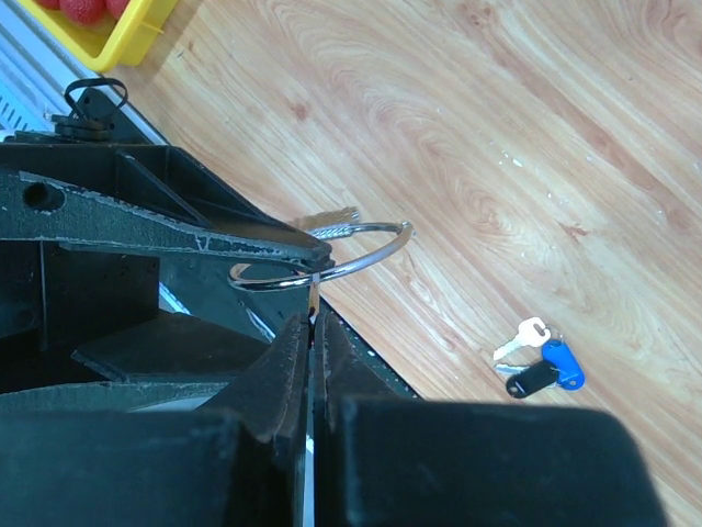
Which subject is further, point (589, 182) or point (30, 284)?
point (589, 182)

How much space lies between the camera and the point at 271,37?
0.430m

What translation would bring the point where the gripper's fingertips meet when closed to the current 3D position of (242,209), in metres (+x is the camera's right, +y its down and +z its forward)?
(-0.018, -0.036, 0.011)

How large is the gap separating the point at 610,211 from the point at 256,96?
32.8cm

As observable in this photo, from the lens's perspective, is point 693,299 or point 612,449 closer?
point 612,449

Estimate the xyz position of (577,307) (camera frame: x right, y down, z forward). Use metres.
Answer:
(0.194, 0.038, 0.423)

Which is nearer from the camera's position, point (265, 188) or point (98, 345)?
point (98, 345)

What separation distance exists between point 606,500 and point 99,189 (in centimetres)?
15.8

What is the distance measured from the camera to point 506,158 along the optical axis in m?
0.411

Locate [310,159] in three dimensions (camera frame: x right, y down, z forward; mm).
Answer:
(-39, -99, 446)

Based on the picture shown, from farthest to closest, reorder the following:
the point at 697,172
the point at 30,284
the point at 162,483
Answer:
1. the point at 697,172
2. the point at 30,284
3. the point at 162,483

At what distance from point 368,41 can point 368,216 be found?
155 millimetres

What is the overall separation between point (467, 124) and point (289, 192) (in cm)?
17.4

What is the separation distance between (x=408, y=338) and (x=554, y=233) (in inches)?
6.27

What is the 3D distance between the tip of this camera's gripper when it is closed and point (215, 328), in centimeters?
4.7

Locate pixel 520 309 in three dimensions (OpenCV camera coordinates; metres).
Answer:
(0.150, 0.040, 0.433)

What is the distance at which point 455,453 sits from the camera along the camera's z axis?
0.107 feet

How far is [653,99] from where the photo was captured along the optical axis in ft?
1.252

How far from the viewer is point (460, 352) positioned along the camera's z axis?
0.452m

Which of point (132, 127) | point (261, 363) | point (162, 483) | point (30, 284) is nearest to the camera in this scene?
point (162, 483)

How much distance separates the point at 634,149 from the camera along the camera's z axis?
391 mm

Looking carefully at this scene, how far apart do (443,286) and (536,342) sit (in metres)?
0.094

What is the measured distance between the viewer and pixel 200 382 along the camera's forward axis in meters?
0.145

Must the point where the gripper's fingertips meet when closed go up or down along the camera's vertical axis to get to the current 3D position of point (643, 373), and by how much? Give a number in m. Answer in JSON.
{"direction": "down", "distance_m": 0.077}

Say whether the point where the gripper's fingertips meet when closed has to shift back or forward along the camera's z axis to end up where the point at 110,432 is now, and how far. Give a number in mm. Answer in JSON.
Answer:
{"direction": "back", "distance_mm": 116}

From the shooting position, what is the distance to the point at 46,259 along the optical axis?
145mm

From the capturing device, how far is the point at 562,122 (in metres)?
0.397
